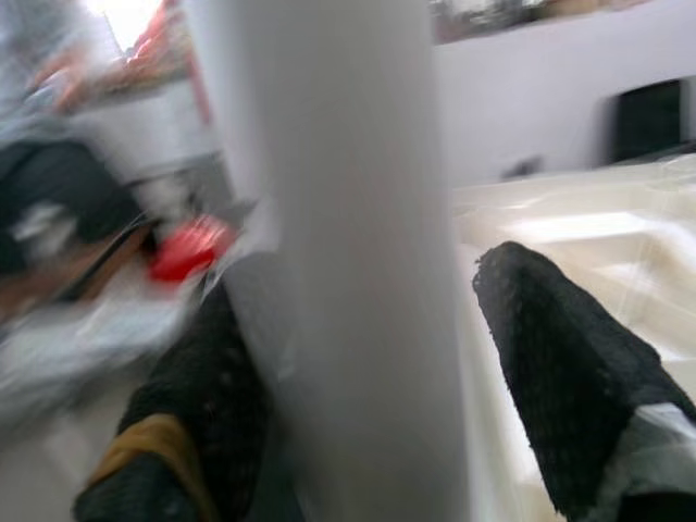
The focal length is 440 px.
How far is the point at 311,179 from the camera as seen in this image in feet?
0.207

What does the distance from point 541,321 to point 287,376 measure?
0.041 m

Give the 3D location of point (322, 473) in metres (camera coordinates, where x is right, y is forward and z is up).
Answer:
(-0.004, 0.071, -0.035)

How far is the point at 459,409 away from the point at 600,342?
0.023 meters

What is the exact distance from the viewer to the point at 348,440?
0.218 ft

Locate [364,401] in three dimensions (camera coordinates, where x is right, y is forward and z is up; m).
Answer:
(0.002, 0.064, -0.021)

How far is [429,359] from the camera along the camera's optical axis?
64mm

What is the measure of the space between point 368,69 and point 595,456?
6.4cm

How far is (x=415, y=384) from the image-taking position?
64mm

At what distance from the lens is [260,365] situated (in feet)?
0.225

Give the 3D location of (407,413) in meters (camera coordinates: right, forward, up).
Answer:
(0.009, 0.064, -0.023)

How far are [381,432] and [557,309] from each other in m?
0.033

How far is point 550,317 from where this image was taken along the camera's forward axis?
6.9 centimetres

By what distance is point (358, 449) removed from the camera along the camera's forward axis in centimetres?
6.7

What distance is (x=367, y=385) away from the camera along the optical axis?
63mm

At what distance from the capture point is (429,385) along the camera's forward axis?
0.212 feet

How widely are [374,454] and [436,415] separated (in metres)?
0.011

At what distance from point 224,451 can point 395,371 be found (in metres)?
0.027
